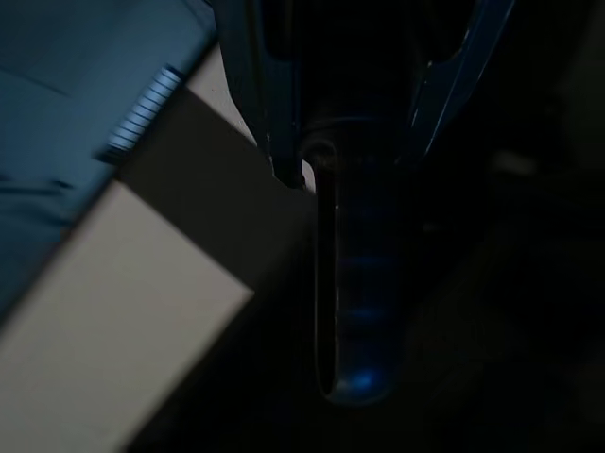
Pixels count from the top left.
Operator: Relative to the camera, is the spot at pixel (284, 32) nearer than the spot at pixel (289, 174)?
Robot: Yes.
Operator: Could you estimate how far the spot at pixel (473, 27) is from the camera in m?
Robot: About 0.061 m from the camera.
Operator: How far is the blue dustpan handle at pixel (353, 283) from me, looking through this camera in m?
Robot: Estimated at 0.068 m.
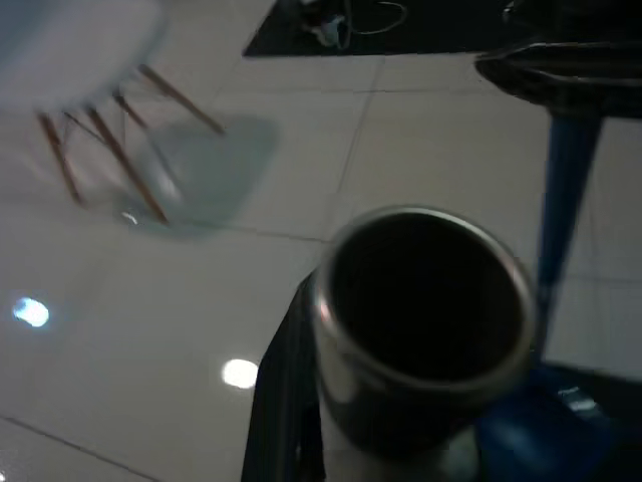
Operator: Relative to the camera, is the spot at pixel (486, 235) nearer than the spot at pixel (228, 230)?
Robot: Yes.
Operator: Could you estimate how far the spot at pixel (365, 121) is from the camera in m?
Robot: About 0.908 m from the camera.
Operator: How far is the spot at pixel (338, 26) from me, looking through this camera in m?
Robot: Estimated at 1.065 m.
